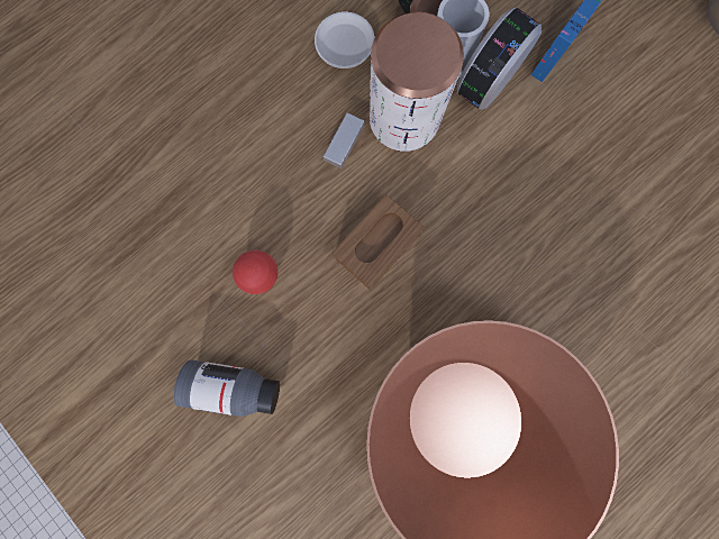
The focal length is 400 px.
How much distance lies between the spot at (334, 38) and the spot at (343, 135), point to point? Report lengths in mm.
115
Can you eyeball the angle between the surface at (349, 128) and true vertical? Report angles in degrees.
90
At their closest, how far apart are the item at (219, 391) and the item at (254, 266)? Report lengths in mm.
70
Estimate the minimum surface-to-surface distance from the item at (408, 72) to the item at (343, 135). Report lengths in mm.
5
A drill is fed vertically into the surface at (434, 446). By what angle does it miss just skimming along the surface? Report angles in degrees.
90
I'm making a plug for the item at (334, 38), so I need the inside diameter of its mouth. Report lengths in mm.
61
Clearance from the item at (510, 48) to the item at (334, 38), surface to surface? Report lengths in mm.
100
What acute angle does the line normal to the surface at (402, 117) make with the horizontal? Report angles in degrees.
0
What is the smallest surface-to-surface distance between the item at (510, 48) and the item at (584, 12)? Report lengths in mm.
14
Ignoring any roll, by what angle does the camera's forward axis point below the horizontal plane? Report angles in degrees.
83
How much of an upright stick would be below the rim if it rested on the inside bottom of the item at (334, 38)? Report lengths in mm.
8
